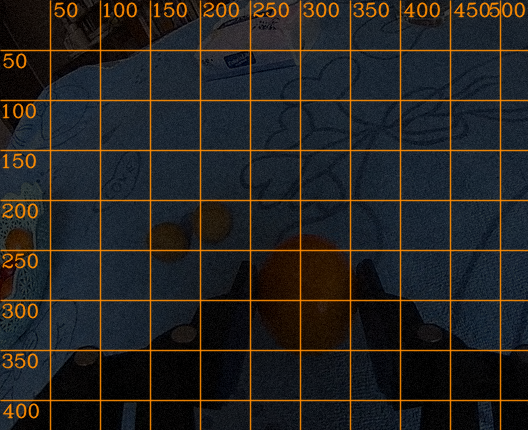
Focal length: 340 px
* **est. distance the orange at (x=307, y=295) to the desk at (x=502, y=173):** 13.6 centimeters
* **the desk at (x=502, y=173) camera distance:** 15.3 centimeters
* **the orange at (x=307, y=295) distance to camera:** 10.6 centimeters
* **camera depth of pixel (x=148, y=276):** 22.3 centimeters
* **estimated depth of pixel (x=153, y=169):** 30.4 centimeters
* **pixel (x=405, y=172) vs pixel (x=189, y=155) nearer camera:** pixel (x=405, y=172)
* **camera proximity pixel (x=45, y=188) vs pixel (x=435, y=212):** pixel (x=435, y=212)
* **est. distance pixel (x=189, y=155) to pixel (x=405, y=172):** 18.5 centimeters
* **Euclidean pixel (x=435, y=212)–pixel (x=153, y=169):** 24.5 centimeters
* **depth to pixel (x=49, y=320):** 23.9 centimeters
